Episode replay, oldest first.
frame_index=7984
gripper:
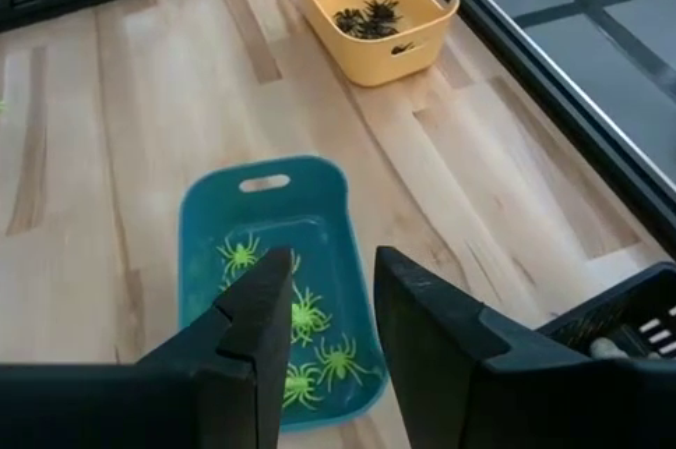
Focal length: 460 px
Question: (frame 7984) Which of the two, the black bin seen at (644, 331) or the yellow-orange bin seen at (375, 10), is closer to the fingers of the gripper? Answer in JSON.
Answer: {"answer": "black bin"}

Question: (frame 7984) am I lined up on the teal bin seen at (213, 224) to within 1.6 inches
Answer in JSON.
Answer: {"answer": false}

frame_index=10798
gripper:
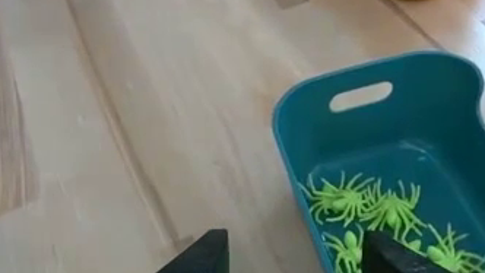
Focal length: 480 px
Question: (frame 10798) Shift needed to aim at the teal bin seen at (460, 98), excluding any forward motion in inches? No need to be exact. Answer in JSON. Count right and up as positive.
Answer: {"right_in": 3, "up_in": 0}

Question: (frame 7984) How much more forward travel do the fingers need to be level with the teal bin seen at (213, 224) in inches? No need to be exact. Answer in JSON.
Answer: {"answer_in": 7}

